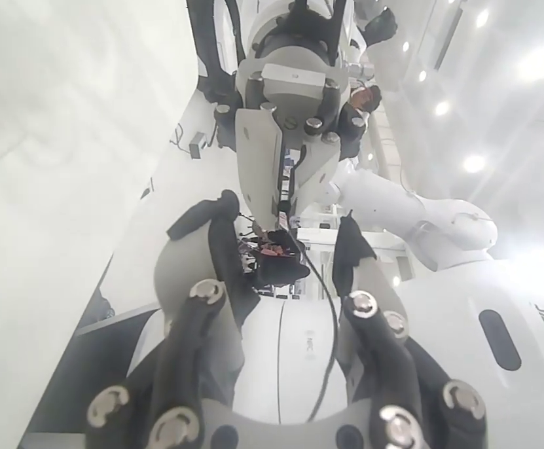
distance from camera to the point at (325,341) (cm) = 37.6
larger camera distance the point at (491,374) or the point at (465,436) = point at (491,374)
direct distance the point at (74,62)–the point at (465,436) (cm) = 40.5
